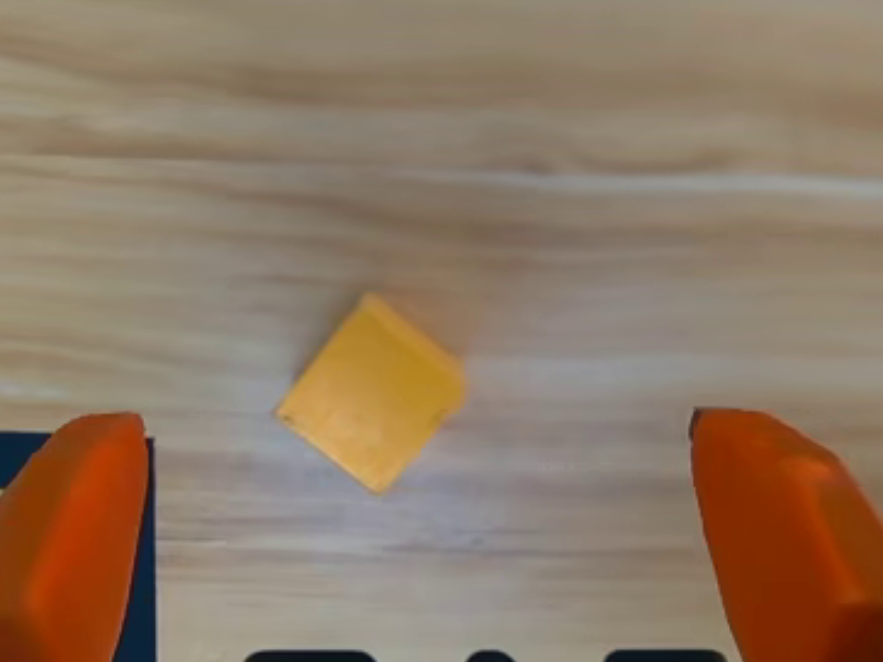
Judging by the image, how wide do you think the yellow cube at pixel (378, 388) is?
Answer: 42 millimetres.
